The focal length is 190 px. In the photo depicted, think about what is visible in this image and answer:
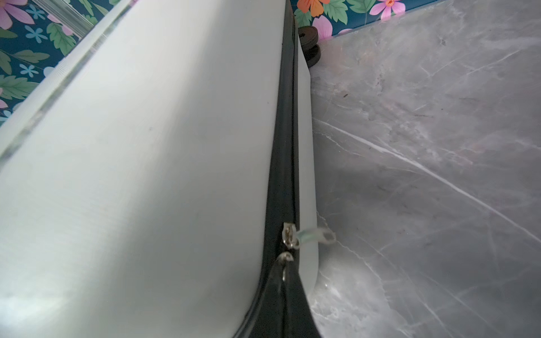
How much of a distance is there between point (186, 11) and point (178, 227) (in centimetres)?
9.5

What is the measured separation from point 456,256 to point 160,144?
22.6 centimetres

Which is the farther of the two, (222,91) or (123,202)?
(222,91)

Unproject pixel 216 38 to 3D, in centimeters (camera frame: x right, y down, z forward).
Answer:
(-3.3, -5.7, 9.2)

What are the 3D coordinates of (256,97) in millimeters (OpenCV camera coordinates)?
(-15, -34, 104)

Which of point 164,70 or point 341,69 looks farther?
point 341,69

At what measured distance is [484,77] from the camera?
0.21 meters

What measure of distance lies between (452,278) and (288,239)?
0.16m

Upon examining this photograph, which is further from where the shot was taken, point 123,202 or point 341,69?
point 341,69

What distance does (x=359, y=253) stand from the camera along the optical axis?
0.19 m

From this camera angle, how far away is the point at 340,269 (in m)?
0.19

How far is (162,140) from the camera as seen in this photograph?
0.07 metres

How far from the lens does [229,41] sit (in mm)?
97

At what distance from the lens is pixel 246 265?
79mm

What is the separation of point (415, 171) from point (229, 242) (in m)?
0.21

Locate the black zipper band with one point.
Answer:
(285, 132)

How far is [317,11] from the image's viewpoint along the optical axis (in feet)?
1.18

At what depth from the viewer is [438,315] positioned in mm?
150
